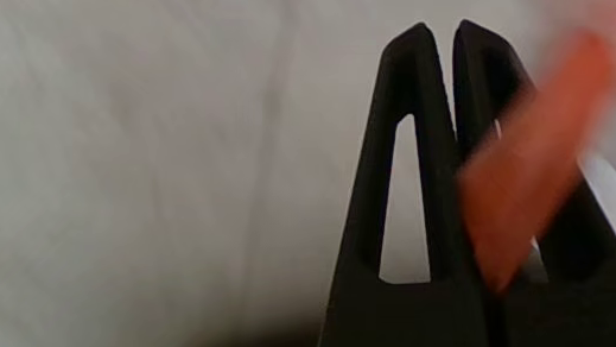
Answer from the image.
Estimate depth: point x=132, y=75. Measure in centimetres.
The z-distance from the camera to point x=132, y=75 is 48.3 cm.
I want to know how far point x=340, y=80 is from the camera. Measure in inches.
The camera sees point x=340, y=80 at a depth of 19.5 in.
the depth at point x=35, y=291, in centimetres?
Point x=35, y=291 appears at a camera distance of 62.1 cm.
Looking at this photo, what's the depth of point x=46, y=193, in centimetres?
Along the camera's viewing axis, point x=46, y=193 is 54.9 cm out.
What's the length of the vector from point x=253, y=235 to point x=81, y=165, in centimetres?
The distance separating point x=253, y=235 and point x=81, y=165 is roughly 13.5 cm.
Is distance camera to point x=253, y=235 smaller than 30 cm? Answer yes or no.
No
